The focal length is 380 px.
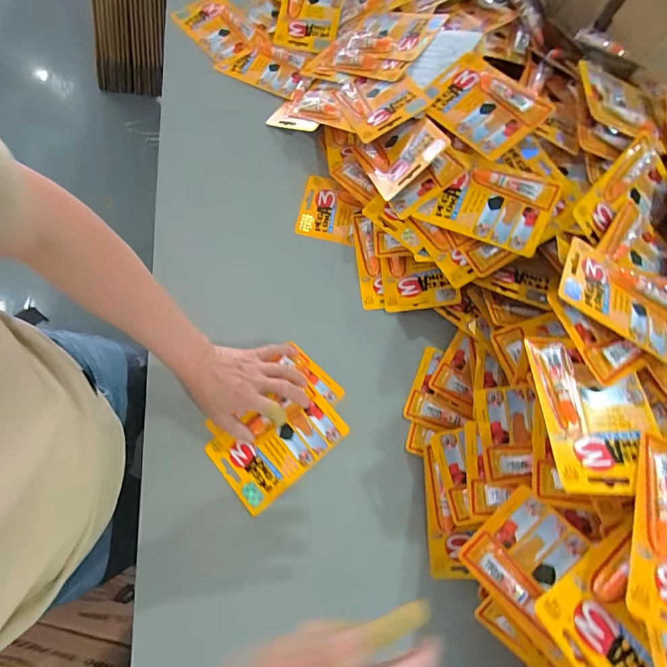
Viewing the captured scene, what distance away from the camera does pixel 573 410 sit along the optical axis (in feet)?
1.239

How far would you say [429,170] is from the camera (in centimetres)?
50.5

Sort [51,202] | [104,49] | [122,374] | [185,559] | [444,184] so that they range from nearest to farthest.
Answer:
[51,202], [185,559], [444,184], [122,374], [104,49]

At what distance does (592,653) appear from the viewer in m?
0.314

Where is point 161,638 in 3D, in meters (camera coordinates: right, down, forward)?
(-0.194, 0.344, 0.435)

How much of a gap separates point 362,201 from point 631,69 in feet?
1.504

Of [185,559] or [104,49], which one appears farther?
[104,49]

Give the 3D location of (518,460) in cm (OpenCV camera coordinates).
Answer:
(20.7, 14.2, 43.0)

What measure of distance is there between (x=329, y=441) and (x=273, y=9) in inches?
28.90

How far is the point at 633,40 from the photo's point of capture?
1.899ft

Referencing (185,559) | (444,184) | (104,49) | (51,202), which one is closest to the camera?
(51,202)

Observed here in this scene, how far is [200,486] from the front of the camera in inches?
19.12

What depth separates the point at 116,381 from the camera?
0.552 meters

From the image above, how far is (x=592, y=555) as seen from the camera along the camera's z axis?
347 mm

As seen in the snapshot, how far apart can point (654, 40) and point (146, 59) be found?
1425 millimetres

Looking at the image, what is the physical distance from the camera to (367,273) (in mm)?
583

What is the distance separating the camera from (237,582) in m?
0.463

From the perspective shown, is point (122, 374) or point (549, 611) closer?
point (549, 611)

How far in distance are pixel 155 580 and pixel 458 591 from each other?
0.361 metres

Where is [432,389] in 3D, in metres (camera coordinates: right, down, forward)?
(0.137, 0.077, 0.534)

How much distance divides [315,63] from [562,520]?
736mm
